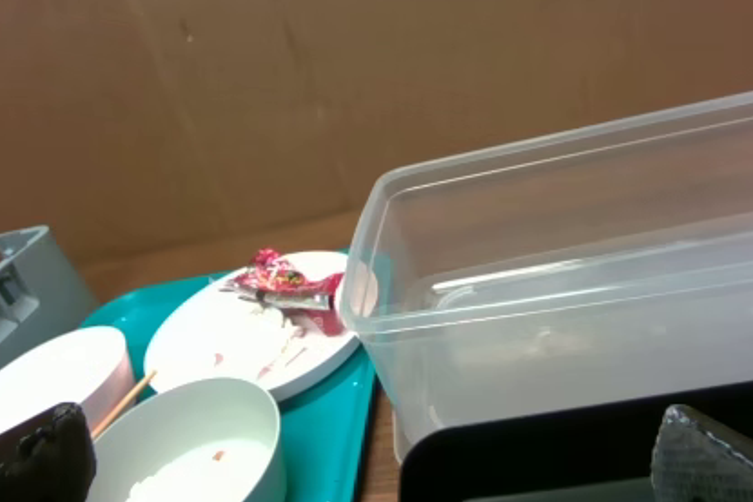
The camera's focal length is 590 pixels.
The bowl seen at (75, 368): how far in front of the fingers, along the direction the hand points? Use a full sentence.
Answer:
The approach depth from the fingertips to the bowl seen at (75, 368) is about 29.4 centimeters.
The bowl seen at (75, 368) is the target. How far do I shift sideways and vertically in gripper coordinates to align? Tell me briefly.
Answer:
The gripper should go 23.2 centimeters left and 22.4 centimeters down.
